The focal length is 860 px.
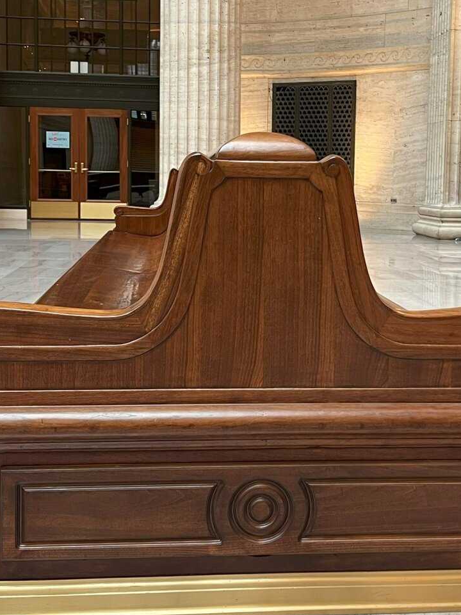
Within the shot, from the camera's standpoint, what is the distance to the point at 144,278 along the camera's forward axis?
379 centimetres

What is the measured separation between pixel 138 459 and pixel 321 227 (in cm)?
70

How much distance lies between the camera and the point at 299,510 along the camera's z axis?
2.12 metres

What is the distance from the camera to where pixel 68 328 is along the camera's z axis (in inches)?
79.7

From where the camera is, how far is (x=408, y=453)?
211 centimetres

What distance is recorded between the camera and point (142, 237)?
587 centimetres

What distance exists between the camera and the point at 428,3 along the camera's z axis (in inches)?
550

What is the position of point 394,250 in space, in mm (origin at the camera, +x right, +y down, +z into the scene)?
(2196, -756, 11342)

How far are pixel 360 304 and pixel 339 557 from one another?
63cm

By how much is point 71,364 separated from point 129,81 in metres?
16.6

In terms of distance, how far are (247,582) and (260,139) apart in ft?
3.54

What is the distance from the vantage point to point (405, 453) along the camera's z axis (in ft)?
6.92

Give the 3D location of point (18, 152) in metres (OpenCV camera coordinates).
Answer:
(-4.50, -3.28, 18.12)

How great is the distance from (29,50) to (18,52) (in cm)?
22

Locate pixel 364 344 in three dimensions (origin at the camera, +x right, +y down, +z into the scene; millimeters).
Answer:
(326, 89, 2079)

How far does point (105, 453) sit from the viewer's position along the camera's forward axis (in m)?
2.07

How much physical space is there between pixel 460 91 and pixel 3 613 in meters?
12.3

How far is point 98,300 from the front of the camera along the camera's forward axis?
330cm
